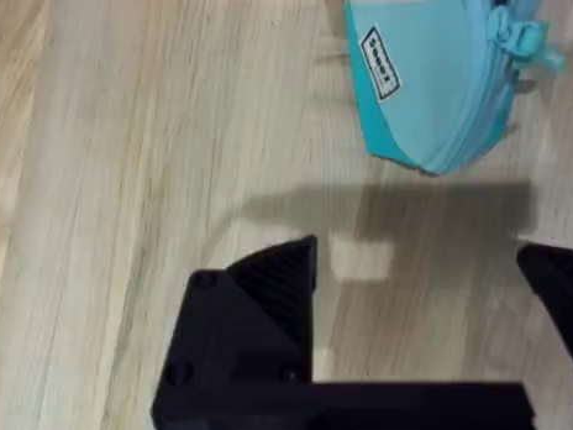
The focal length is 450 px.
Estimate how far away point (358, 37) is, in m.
0.235
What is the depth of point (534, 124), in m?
0.254
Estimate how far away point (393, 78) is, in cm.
21.8
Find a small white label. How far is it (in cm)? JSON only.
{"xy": [379, 59], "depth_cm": 22.2}
